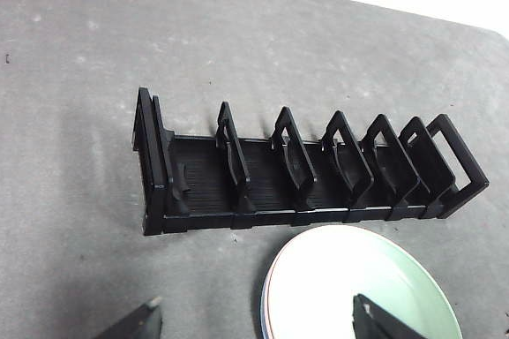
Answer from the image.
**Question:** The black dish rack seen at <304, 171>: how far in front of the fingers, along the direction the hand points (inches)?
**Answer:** 11.5 inches.

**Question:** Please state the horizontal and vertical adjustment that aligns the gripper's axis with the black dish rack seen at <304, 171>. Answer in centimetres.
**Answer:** Right: 4.6 centimetres / down: 3.3 centimetres.

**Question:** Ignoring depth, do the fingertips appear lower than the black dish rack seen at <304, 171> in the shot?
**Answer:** Yes.

